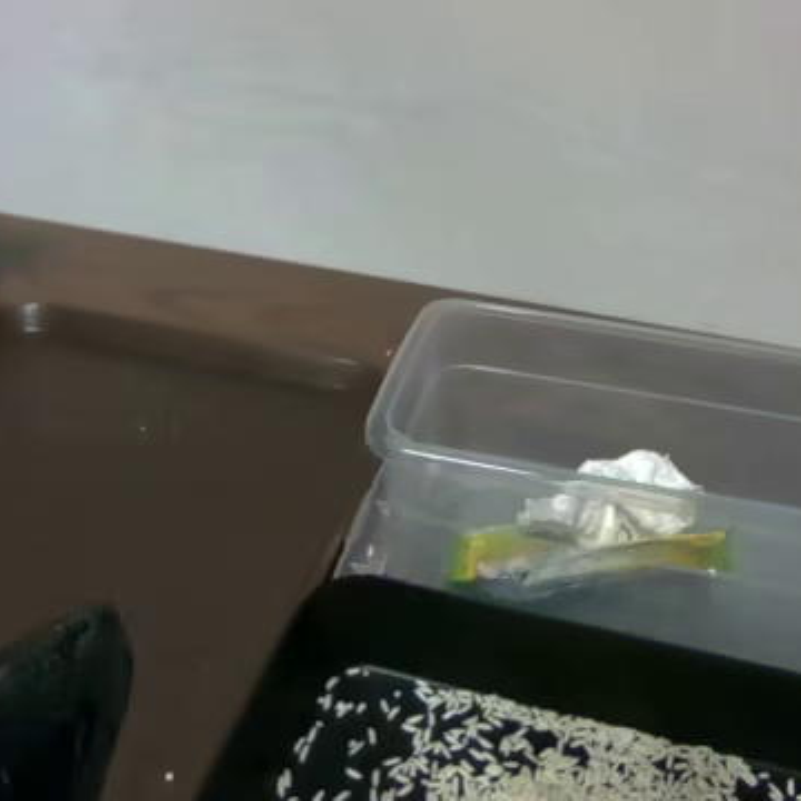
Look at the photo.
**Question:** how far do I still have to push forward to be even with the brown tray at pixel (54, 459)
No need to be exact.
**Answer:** 25 centimeters

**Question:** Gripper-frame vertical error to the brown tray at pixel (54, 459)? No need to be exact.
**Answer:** down 11 centimeters

